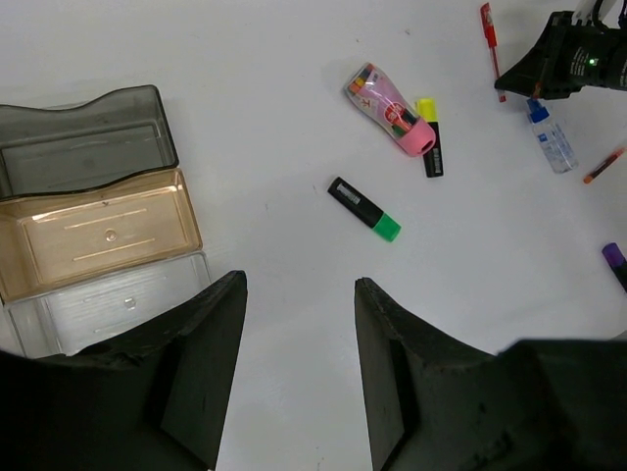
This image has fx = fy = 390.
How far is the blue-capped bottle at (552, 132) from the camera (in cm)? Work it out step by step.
Real size ≈ 3.6 cm
Endpoints: (538, 140), (560, 128)
Size in pixels = √((560 - 538)² + (140 - 128)²) = 25 px
Depth = focal length × real size / size in pixels = 390 × 3.6 / 25 = 56.2 cm
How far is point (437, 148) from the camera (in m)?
0.52
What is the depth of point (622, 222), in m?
0.66
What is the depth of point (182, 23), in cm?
42.4
